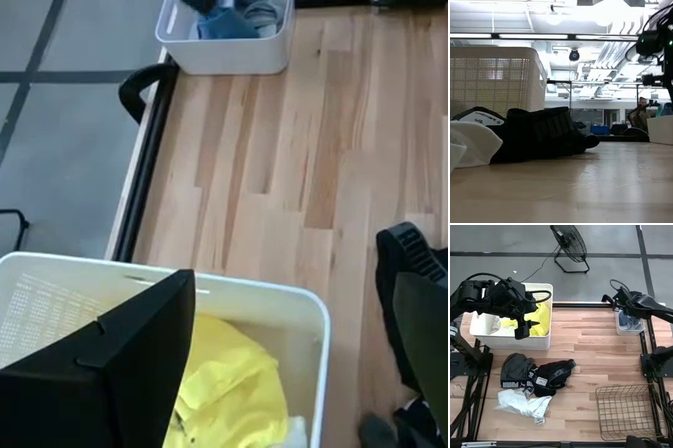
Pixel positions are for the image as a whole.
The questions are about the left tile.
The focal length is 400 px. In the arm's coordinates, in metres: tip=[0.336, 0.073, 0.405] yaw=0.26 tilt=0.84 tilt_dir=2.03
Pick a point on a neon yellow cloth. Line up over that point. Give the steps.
Neon yellow cloth: at (228, 375)
Going straight down, the gripper lands at: (345, 398)
Gap right in the image: about -0.106 m
Gap up in the image: about 0.015 m
Image right, in the arm's axes = (cos(yaw), sin(yaw)) = (cos(0.26), sin(0.26)) = (0.966, 0.257)
Image up, in the arm's axes = (-sin(yaw), cos(yaw)) = (-0.257, 0.966)
Move = gap right * image right + gap up * image up = -0.106 * (0.966, 0.257) + 0.015 * (-0.257, 0.966) = (-0.106, -0.013) m
Goal = tip + move = (0.336, 0.073) + (-0.106, -0.013) = (0.230, 0.060) m
Length of the move = sqrt((-0.106)^2 + (-0.013)^2) = 0.107 m
Already lined up (within 0.02 m)? 0.107 >= 0.02, so no
